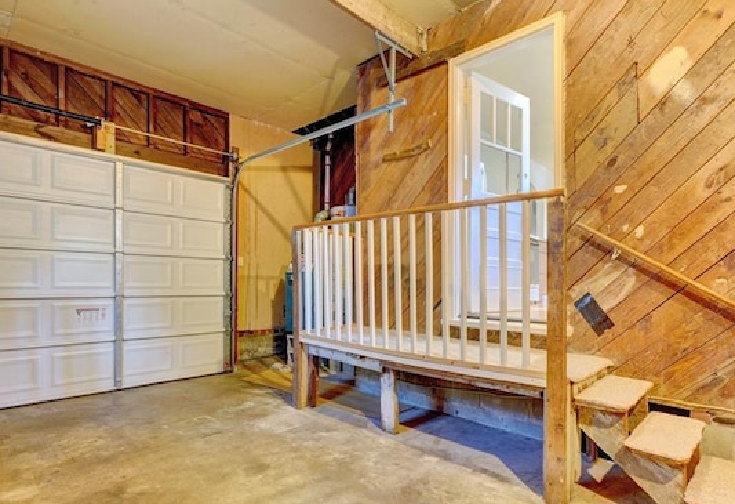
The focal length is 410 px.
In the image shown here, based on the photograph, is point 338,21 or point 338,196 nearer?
point 338,21

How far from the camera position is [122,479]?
2.29m

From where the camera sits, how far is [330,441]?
8.99 ft

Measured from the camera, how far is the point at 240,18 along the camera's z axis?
3.49 m

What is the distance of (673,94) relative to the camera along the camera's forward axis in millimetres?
2204

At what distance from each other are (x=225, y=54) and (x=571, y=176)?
3.28 m

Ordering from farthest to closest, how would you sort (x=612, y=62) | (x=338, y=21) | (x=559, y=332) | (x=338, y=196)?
(x=338, y=196), (x=338, y=21), (x=612, y=62), (x=559, y=332)

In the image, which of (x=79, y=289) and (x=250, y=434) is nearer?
(x=250, y=434)

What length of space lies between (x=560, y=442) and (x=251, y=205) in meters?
4.66

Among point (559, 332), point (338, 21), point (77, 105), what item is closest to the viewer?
point (559, 332)

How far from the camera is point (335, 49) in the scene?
3.87 meters

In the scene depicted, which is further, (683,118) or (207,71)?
(207,71)

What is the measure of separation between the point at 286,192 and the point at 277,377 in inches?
102

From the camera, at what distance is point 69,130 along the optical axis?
414 centimetres

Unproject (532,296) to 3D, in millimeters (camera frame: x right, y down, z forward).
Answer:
(1919, 511, 4578)

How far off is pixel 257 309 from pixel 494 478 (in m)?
4.07

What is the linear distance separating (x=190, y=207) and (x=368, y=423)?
3164 mm

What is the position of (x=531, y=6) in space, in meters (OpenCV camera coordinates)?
(1.15, -1.71, 2.85)

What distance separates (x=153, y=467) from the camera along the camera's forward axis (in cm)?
243

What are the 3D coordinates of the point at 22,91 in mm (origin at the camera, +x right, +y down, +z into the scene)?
(-3050, -1416, 3951)

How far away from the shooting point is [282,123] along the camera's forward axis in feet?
18.6

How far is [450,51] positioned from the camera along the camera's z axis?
10.8 ft

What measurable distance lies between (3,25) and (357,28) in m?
2.90
